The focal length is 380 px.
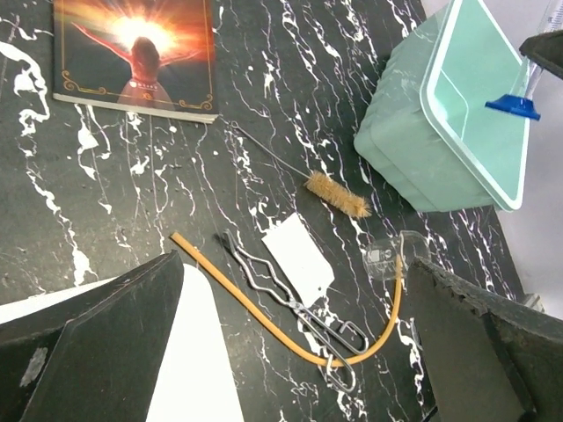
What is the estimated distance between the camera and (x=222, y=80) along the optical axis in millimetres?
431

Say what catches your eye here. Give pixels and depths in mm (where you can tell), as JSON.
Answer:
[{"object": "white packet", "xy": [296, 258], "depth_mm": 433}, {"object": "black marbled table", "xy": [2, 202], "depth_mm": 292}, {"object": "dark-covered book", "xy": [138, 53], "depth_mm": 369}, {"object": "brown bristle brush", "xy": [337, 194], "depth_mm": 470}, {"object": "tan rubber tubing", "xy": [196, 253], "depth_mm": 365}, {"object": "little clear glass beaker", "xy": [390, 255]}]

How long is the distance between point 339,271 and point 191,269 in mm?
196

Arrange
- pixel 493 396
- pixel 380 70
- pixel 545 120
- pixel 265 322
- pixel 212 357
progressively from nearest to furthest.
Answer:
pixel 493 396, pixel 212 357, pixel 265 322, pixel 380 70, pixel 545 120

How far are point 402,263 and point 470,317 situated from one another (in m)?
0.38

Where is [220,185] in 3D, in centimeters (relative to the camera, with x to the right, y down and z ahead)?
(-6.3, -2.7, 40.1)

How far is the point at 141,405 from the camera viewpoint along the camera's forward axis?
0.372 feet

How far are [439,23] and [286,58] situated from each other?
0.21 m

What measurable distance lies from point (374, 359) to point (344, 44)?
0.45 meters

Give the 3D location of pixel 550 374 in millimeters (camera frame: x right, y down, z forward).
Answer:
(46, 28, 62)

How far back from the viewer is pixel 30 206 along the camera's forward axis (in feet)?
0.99

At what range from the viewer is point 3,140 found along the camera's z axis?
0.990 ft

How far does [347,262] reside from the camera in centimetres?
48.2

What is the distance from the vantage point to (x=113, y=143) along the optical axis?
0.35 metres

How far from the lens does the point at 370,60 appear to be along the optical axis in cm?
60.5

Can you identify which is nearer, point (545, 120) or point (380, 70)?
point (380, 70)

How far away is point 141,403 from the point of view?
0.11 m

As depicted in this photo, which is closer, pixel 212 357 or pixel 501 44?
pixel 212 357
